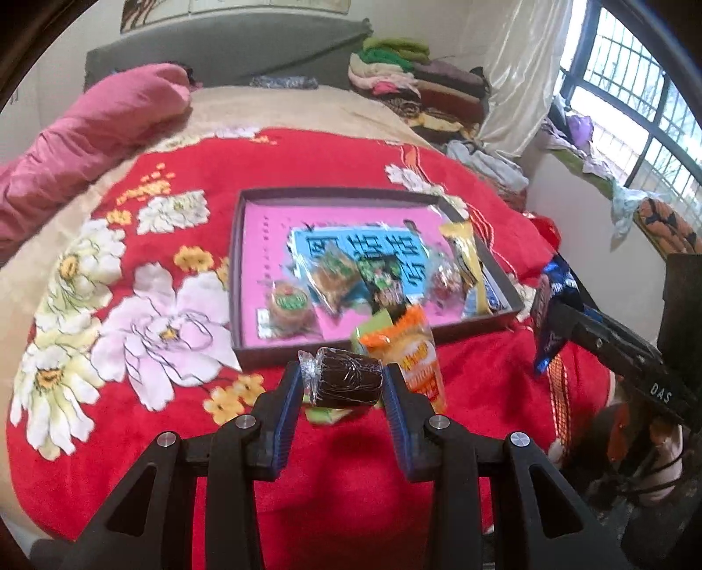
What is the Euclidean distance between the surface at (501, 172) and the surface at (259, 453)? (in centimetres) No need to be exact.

160

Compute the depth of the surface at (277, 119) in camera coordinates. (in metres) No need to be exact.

0.66

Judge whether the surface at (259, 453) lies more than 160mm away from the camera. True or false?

false

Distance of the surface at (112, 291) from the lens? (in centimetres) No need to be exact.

21

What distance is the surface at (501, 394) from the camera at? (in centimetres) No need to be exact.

22

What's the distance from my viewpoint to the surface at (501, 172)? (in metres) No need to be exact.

1.18

